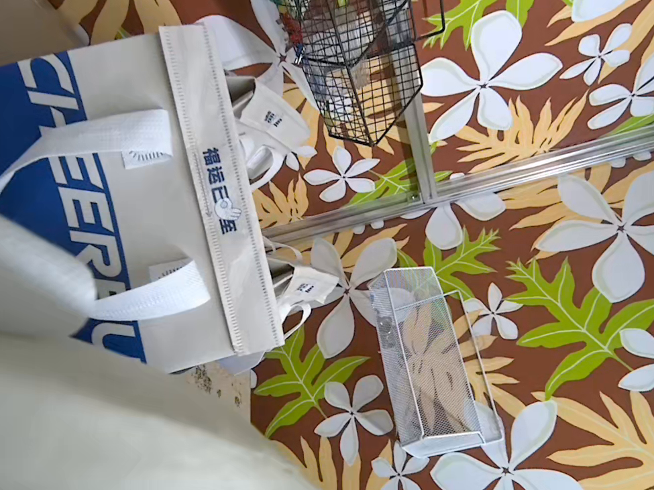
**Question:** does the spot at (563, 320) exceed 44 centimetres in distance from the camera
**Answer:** yes

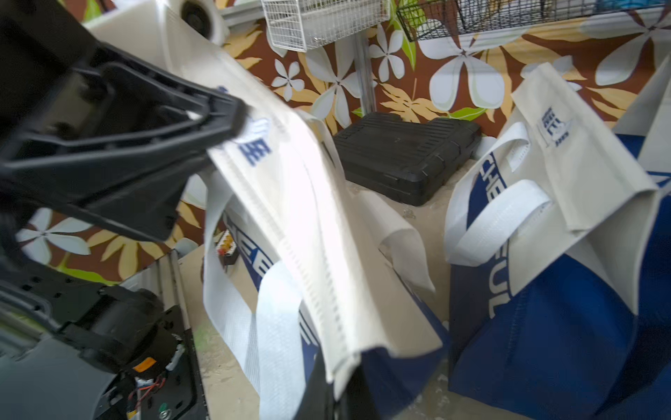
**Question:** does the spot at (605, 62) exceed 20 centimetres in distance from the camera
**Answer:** yes

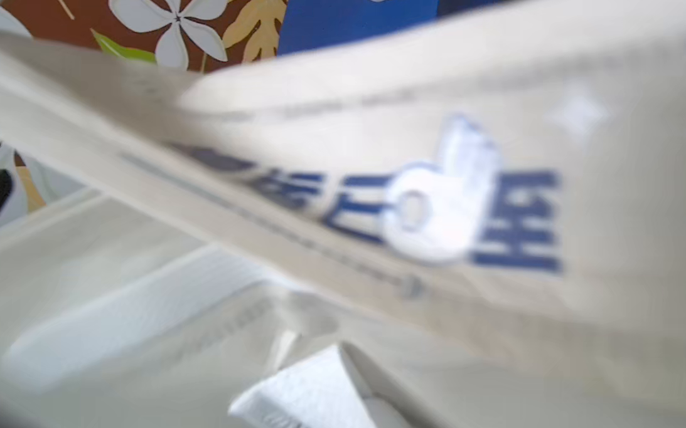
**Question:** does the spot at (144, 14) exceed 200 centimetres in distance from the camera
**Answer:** no

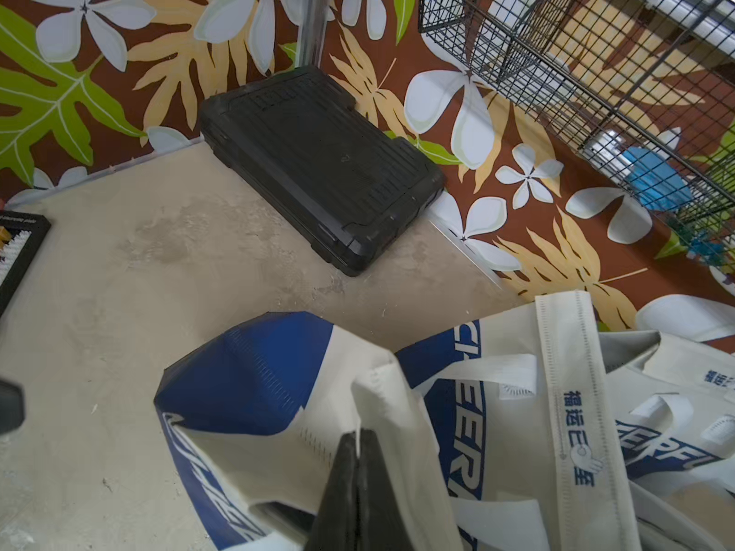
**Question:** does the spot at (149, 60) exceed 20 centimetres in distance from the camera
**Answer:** yes

